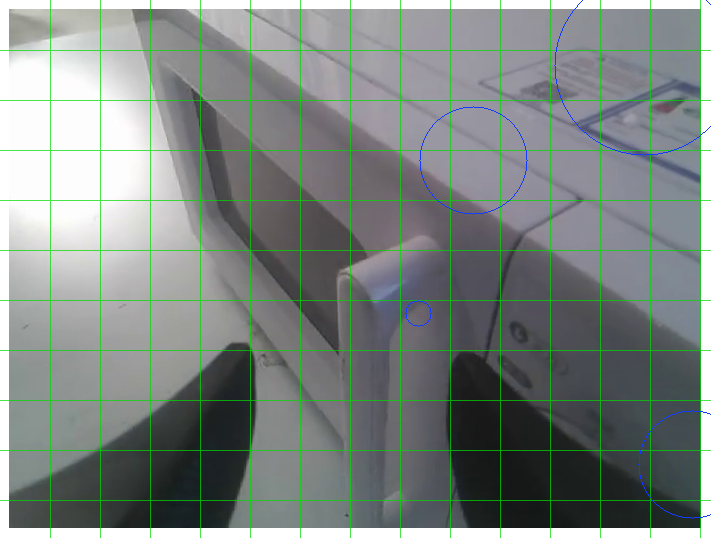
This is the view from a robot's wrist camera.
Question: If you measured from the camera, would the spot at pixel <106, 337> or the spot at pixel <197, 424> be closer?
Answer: The spot at pixel <197, 424>

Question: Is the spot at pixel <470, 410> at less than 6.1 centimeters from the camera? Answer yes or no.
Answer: No

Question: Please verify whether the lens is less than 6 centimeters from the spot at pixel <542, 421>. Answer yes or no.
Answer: No

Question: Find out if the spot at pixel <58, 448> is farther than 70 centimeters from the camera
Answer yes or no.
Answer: No

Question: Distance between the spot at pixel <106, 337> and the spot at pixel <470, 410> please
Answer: 37.8 centimeters

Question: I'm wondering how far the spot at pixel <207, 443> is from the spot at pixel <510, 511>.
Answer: 4.6 centimeters

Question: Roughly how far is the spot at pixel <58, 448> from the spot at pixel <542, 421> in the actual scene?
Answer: 35.5 centimeters

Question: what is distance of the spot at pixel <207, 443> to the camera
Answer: 8.3 centimeters

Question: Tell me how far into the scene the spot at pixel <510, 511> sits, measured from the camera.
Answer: 7.9 centimeters

